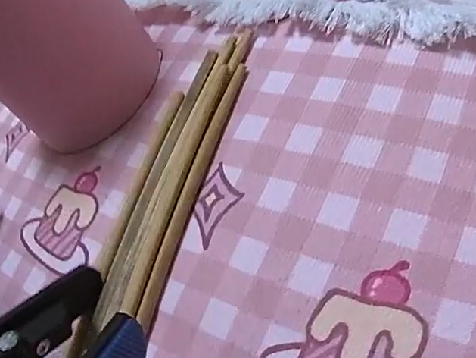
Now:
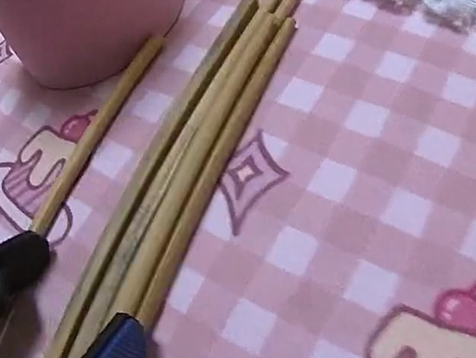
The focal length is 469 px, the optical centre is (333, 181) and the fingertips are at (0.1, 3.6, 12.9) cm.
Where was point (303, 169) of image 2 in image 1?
[254, 189]
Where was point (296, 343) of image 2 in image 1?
[253, 329]
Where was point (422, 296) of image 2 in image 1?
[352, 280]
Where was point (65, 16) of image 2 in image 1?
[62, 96]
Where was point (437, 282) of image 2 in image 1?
[364, 266]
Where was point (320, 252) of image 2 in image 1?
[269, 253]
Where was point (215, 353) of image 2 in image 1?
[195, 343]
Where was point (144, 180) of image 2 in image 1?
[136, 216]
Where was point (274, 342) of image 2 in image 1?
[237, 329]
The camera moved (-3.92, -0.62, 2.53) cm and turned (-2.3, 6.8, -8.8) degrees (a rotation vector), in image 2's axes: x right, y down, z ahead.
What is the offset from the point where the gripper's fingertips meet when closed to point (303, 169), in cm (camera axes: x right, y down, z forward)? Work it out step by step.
Same point in image 1: (254, 189)
Lens distortion: small
Corrected for the turn = (254, 189) rotated by (2.3, -6.8, 8.8) degrees = (197, 153)
Disparity in x = 197 − 303 = -106 px
Pixels from centre = 197 − 333 = -136 px
Depth = (focal length × move right − pixels from centre × move ahead) ÷ disparity = (469 × (-3.92) − (-136) × 2.53) ÷ (-106) = (-1838.48 − (-344.08)) ÷ (-106) = -1494.4 ÷ (-106) = 14.1 cm
Right of the camera = (x − centre x) × depth ÷ focal length = (303 − 333) × 14.1 ÷ 469 = -0.9 cm
Down from the camera = (y − centre y) × depth ÷ focal length = (169 − 181) × 14.1 ÷ 469 = -0.4 cm
From the fingertips = (right, down, depth) − fingertips = (-0.9, -0.4, 14.1) − (0.1, 3.6, 12.9) = (-1.0, -4.0, 1.2) cm
Between the fingers? no
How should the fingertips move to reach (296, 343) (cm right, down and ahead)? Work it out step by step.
Same point in image 1: (253, 329)
Lens distortion: small
Corrected for the turn = (253, 329) rotated by (2.3, -6.8, 8.8) degrees = (175, 294)
Disparity in x = 175 − 296 = -121 px
Pixels from centre = 175 − 333 = -158 px
Depth = (focal length × move right − pixels from centre × move ahead) ÷ disparity = (469 × (-3.92) − (-158) × 2.53) ÷ (-121) = (-1838.48 − (-399.74)) ÷ (-121) = -1438.74 ÷ (-121) = 11.9 cm
Right of the camera ≈ -1.0 cm
Down from the camera ≈ 4.3 cm
From the fingertips = (right, down, depth) − fingertips = (-1.0, 4.3, 11.9) − (0.1, 3.6, 12.9) = (-1.1, 0.7, -1.0) cm
Between the fingers? yes
